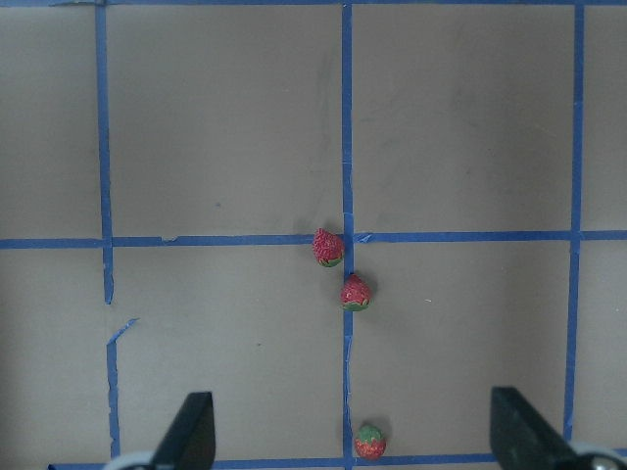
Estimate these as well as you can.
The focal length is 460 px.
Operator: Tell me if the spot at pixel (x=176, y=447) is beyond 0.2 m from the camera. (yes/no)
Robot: No.
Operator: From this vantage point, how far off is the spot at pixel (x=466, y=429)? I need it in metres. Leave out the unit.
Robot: 0.48
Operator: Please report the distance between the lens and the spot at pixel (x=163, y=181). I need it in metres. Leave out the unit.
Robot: 0.45
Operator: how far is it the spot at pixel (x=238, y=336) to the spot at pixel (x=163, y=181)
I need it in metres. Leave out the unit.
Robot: 0.17
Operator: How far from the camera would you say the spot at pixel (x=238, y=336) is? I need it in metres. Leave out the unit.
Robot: 0.47
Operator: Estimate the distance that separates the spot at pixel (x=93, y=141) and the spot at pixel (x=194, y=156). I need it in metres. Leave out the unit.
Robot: 0.10
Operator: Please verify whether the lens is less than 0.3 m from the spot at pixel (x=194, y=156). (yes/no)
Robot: No.
